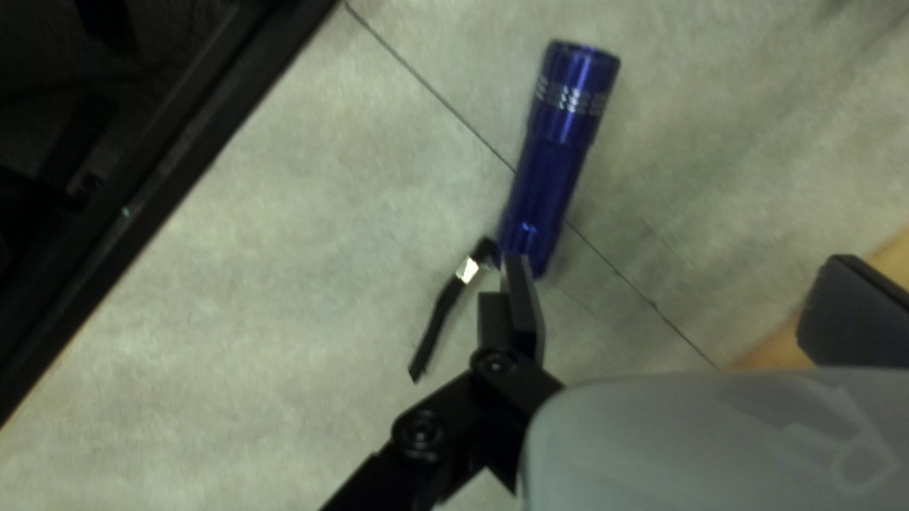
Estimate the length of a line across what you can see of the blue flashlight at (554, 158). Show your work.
Actual size ≈ 2.3 cm
Edges: (522, 147), (581, 167)
Size in pixels = √((581 - 522)² + (167 - 147)²) = 62 px
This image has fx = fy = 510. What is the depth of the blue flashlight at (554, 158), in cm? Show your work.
Distance = focal length · actual size / size in pixels = 510 · 2.3 / 62 = 18.9 cm
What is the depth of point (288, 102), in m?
0.165
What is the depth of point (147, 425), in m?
0.223
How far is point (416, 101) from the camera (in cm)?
17.6
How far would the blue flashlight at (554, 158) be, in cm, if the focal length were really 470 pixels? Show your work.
Distance = focal length · actual size / size in pixels = 470 · 2.3 / 62 = 17.4 cm
